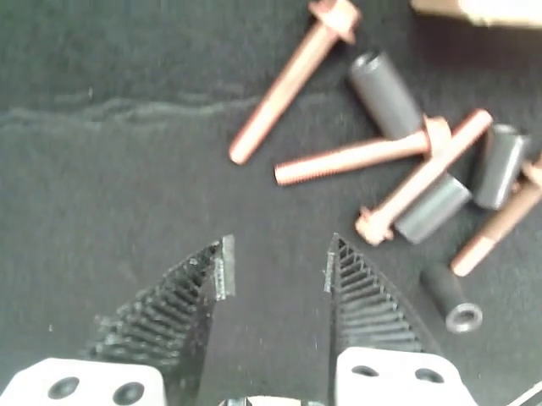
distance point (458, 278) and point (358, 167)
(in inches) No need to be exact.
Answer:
3 inches
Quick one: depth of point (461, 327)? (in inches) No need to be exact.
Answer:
7 inches
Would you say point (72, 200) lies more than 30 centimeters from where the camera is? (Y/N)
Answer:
N
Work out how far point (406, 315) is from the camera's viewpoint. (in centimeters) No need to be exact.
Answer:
10 centimeters
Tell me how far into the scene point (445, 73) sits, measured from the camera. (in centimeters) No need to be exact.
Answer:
15 centimeters
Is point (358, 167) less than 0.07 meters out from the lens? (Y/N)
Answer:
N
